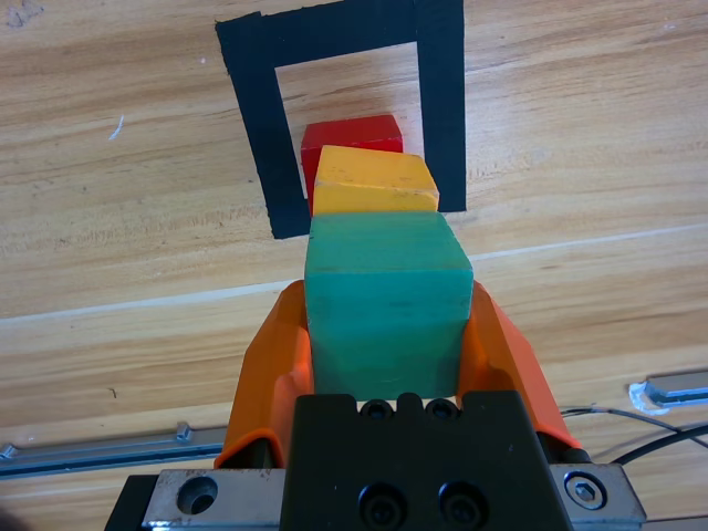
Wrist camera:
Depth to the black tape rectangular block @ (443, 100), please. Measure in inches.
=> 7.7
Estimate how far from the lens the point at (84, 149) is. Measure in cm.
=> 20.7
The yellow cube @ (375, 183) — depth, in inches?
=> 5.3
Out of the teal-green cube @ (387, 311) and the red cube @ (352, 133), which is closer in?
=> teal-green cube
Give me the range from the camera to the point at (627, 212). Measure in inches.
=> 8.9
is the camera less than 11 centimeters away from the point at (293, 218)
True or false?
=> False.
